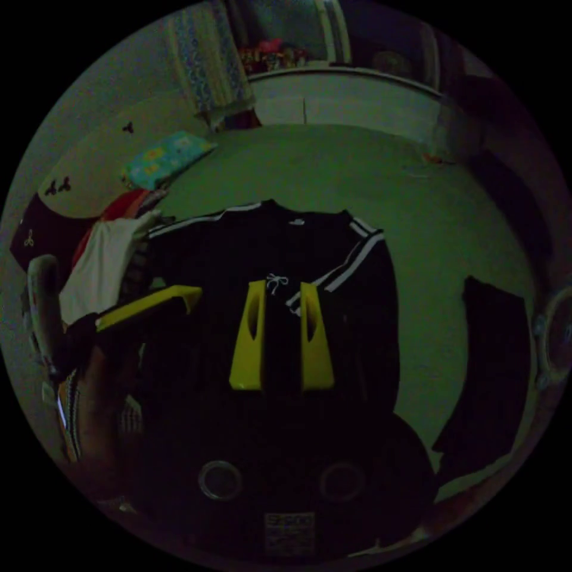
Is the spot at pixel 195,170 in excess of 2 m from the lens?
no

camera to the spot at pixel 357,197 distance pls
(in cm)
From the viewpoint of this photo, the spot at pixel 357,197 is 43.0 cm away.

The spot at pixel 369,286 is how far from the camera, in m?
The estimated depth of the spot at pixel 369,286 from the camera is 0.292 m.

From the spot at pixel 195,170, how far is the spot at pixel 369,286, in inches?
The direct distance between the spot at pixel 195,170 and the spot at pixel 369,286 works out to 42.2 in.

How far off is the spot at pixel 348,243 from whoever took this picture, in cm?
The spot at pixel 348,243 is at a depth of 33.6 cm.

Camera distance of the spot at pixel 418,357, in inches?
The distance between the lens and the spot at pixel 418,357 is 9.3 in.

